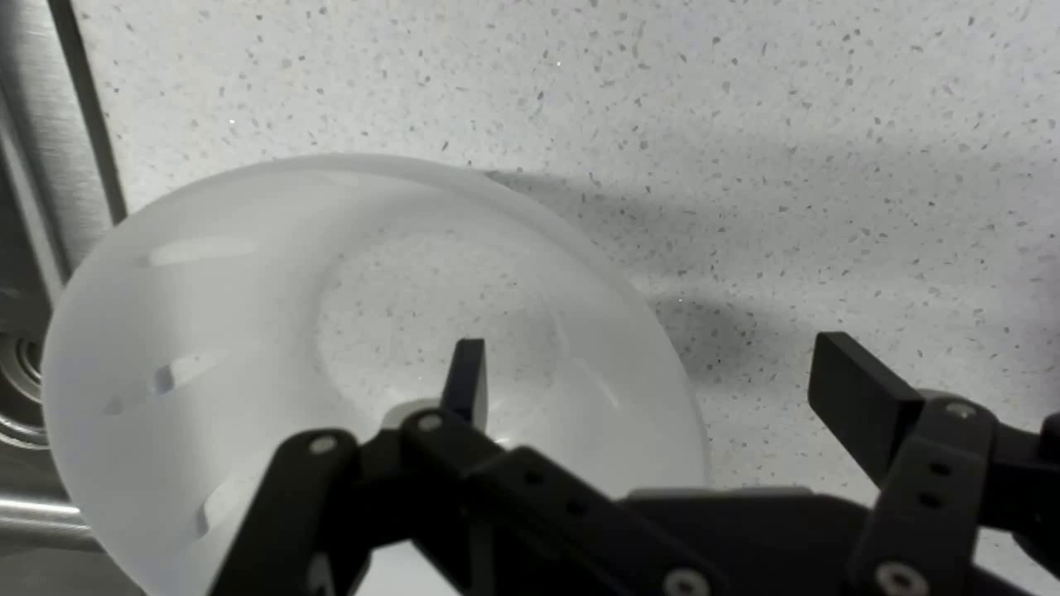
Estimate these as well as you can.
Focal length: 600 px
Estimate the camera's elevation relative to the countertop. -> About 8.9 inches.
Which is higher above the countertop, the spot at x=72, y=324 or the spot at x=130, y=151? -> The spot at x=72, y=324.
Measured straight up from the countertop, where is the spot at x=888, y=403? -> About 4.7 inches.
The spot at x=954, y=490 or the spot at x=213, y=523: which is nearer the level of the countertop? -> The spot at x=213, y=523.
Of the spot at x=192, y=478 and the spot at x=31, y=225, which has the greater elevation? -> The spot at x=192, y=478.
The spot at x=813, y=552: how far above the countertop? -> About 6.5 inches.
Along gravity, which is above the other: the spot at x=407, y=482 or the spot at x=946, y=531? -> The spot at x=946, y=531.
